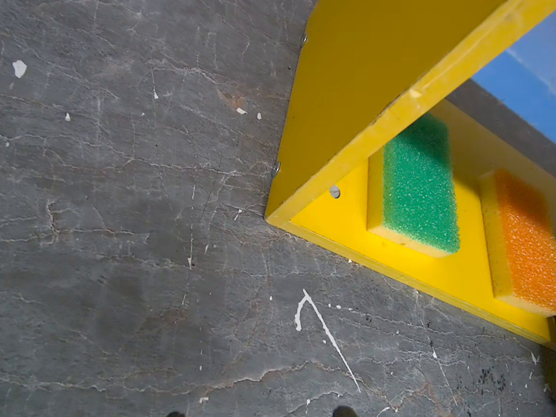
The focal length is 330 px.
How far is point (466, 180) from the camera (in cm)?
30.9
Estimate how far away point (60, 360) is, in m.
0.149
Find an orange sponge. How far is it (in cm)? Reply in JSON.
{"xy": [526, 242], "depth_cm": 28.5}
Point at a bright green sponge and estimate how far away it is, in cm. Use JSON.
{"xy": [419, 190], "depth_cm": 24.1}
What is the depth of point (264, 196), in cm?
22.3
